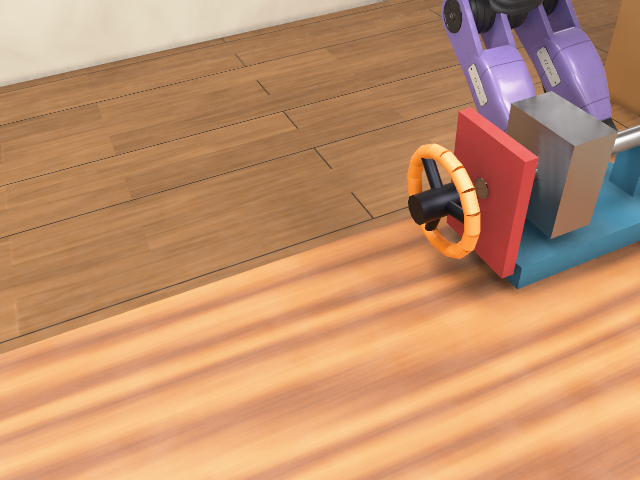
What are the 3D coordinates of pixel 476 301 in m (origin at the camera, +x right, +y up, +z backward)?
(0.159, -0.062, -0.620)

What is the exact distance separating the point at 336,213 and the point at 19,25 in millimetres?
1802

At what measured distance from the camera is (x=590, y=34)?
2.958 m

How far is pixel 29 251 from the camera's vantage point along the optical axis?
195.2 cm

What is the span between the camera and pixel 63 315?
1.733 meters

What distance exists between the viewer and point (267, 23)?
321.8cm

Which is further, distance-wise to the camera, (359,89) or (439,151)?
(359,89)

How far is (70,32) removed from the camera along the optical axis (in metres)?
2.845

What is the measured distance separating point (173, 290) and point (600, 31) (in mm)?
2447

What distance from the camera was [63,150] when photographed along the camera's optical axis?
7.885 ft

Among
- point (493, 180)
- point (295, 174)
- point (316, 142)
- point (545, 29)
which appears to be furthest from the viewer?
point (316, 142)

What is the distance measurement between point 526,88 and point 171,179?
1.342 m

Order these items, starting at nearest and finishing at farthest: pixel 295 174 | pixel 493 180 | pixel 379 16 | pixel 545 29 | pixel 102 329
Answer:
1. pixel 493 180
2. pixel 102 329
3. pixel 545 29
4. pixel 295 174
5. pixel 379 16

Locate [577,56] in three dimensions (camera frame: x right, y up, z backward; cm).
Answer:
(56.6, 40.4, -134.6)

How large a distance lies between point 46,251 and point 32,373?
1.496m

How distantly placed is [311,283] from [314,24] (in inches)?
111.57

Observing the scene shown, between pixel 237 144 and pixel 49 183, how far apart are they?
70.2 centimetres

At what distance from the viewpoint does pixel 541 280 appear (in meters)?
0.637

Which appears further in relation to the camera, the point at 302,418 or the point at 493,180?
the point at 493,180

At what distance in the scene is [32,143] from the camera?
8.057ft

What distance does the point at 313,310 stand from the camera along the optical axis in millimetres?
622

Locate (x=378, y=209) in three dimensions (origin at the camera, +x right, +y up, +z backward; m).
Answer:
(0.193, 0.101, -2.022)

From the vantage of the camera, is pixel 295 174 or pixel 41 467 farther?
pixel 295 174
